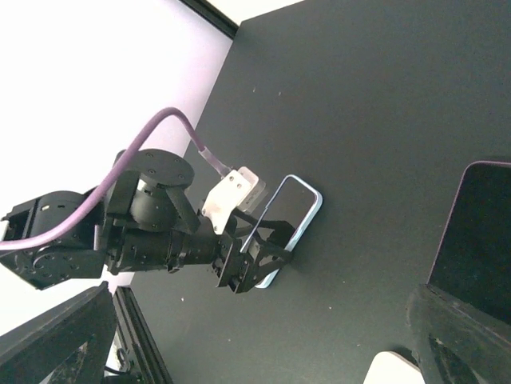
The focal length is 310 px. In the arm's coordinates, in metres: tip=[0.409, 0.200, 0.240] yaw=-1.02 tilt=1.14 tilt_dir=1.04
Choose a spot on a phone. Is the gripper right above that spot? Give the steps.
Phone: pixel (295, 194)
Where the gripper would land: (479, 334)
Gap right in the image ≈ -0.169 m
Gap up in the image ≈ 0.185 m
Image right, in the arm's axes = (cos(yaw), sin(yaw)) = (cos(-1.02), sin(-1.02)) = (0.523, -0.852)
Image up, in the arm's axes = (-sin(yaw), cos(yaw)) = (0.852, 0.523)
Move = gap right · image right + gap up · image up = -0.169 · (0.523, -0.852) + 0.185 · (0.852, 0.523) = (0.069, 0.241) m
Goal = tip + move = (0.409, 0.200) + (0.069, 0.241) = (0.478, 0.441) m
Length of the move = √(0.069² + 0.241²) = 0.251 m
Lined up (within 0.02 m)? 0.251 ≥ 0.02, so no
